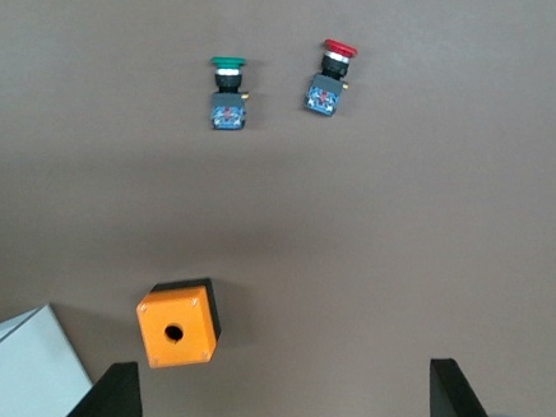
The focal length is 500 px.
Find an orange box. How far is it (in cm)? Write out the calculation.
Position in the image: (180, 328)
Edges: (172, 281), (185, 363)
Apparent span = √((185 − 172)² + (363 − 281)²) = 83 px
Actual span ≈ 9.9 cm
Distance = focal length × actual span / apparent span = 500 × 9.9 / 83 = 59.6 cm
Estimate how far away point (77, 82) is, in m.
0.565
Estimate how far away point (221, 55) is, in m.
0.557
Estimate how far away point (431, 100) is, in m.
0.564
